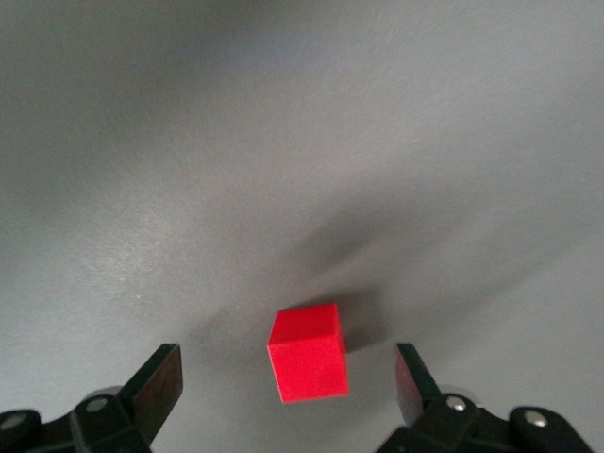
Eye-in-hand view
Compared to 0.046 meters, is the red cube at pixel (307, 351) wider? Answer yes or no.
no
